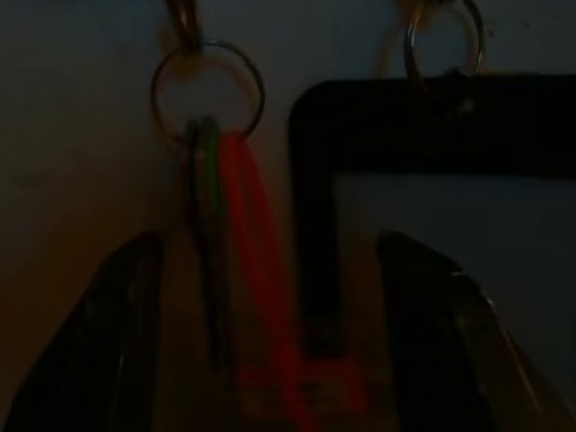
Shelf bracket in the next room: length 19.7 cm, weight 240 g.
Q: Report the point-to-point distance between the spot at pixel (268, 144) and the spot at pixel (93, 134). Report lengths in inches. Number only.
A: 1.4
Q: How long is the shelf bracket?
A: The shelf bracket is 19.7 cm long.
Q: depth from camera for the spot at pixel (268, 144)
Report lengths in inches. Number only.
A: 5.1
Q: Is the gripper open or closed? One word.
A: Open
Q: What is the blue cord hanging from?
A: The cord is red, not blue, and it hangs from a metal ring.
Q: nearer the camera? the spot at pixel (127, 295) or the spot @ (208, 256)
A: spot at pixel (127, 295)
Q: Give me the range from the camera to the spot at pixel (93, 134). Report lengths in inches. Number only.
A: 5.2
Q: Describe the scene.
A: This is a dim, blurry view of a pale surface with two metal rings near the top. A red cord and some thin dark and green items hang from the left ring, while a black-framed object hangs below the right one. Two dark gripper fingers reach in from the lower left and lower right.
